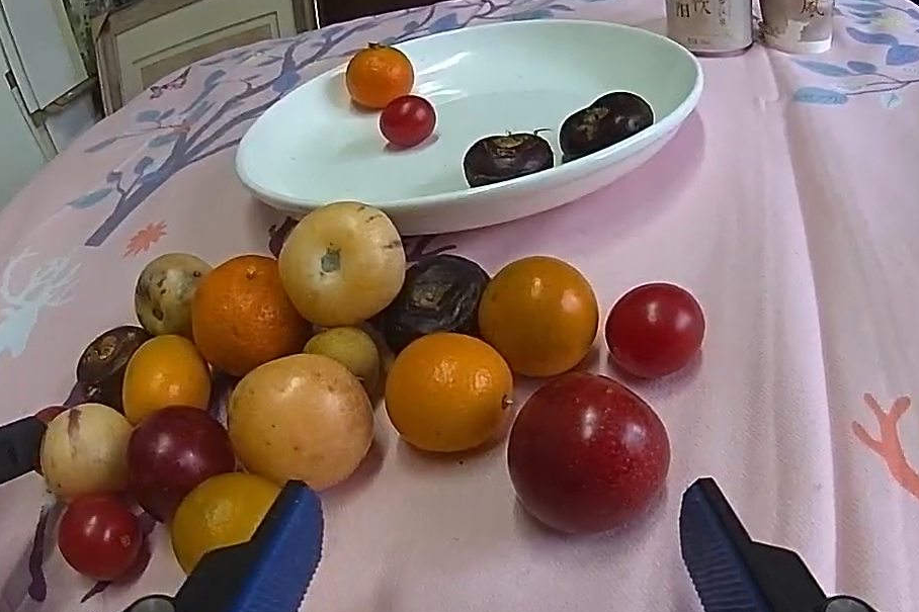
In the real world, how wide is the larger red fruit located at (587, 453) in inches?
1.6
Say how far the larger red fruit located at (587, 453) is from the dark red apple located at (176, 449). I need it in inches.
4.7
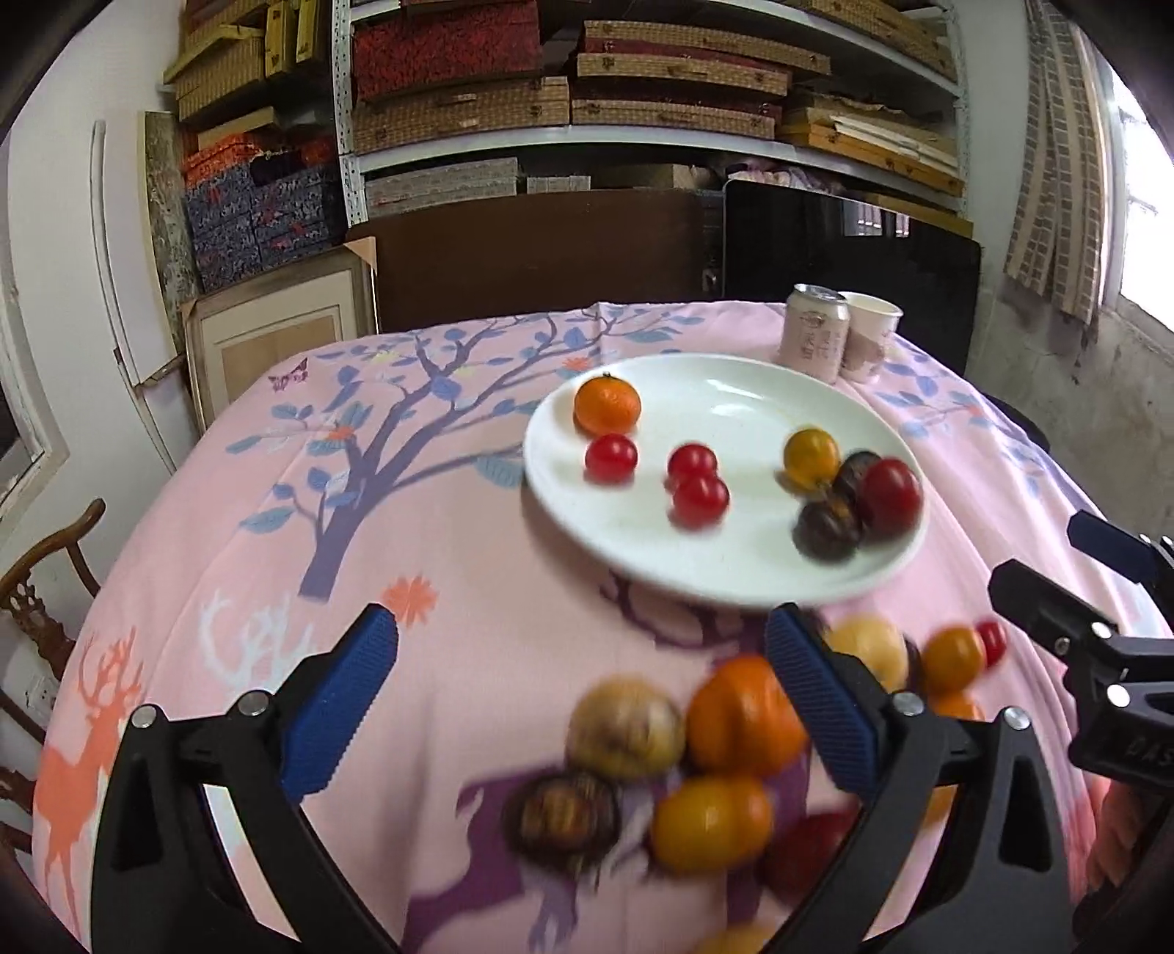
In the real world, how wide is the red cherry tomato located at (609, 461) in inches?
1.2
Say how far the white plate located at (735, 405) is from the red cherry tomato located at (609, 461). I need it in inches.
5.8
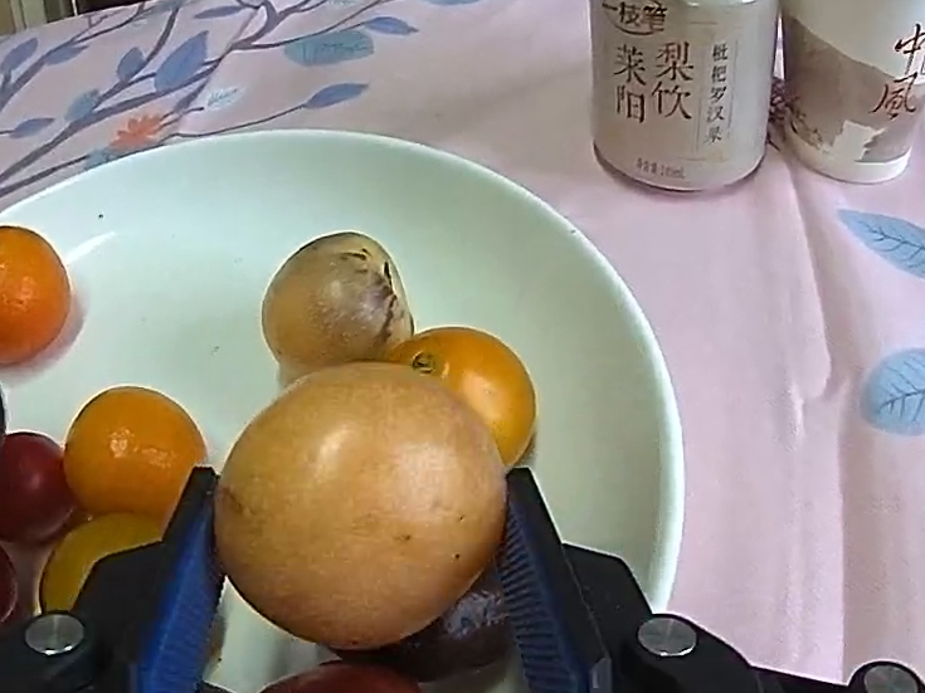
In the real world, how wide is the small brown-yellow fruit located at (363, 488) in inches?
1.7
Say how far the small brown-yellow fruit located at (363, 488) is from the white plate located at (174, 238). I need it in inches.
7.1
